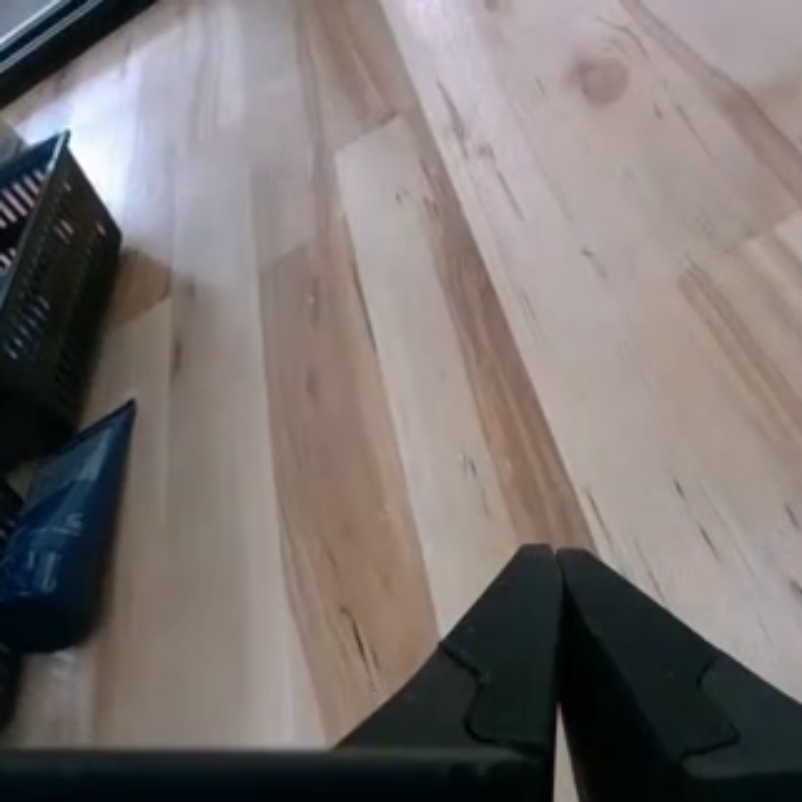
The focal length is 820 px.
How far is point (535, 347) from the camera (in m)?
0.24
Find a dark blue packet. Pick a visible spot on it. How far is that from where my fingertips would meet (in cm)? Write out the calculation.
Where the fingertips would meet: at (557, 600), depth ≈ 11.0 cm
Dark blue packet: at (43, 612), depth ≈ 24.8 cm
Ahead = object depth − fingertip depth = 24.8 − 11.0 = 13.8 cm
Right of the fingertips ≈ -14.5 cm
Down from the fingertips ≈ 2.8 cm
Distance = √(ahead² + right² + down²) = √(13.8² + (-14.5)² + 2.8²) = 20.2 cm
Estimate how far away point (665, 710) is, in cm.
6.4
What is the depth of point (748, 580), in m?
0.18
